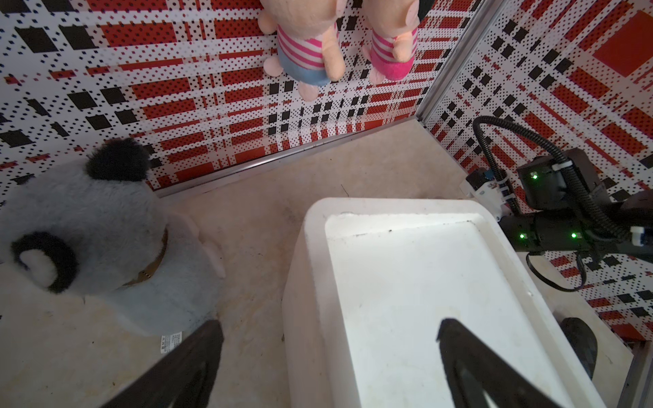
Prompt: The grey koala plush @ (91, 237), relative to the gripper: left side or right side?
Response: left

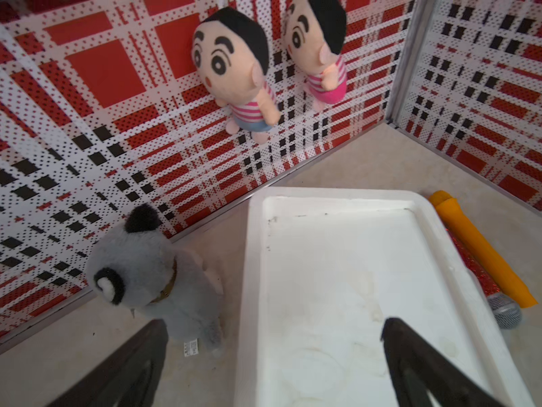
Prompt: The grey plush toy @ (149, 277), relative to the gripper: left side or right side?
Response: left

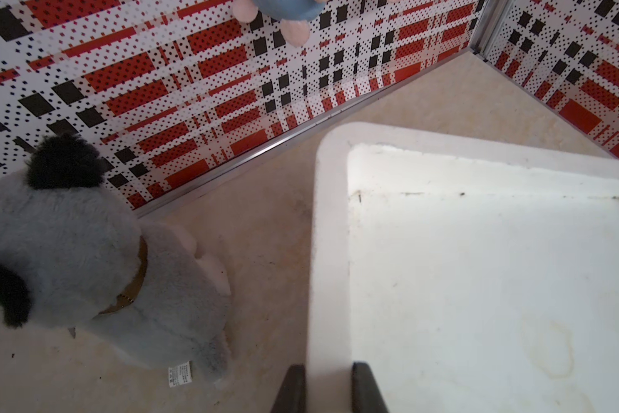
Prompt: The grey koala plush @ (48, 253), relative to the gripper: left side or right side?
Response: left

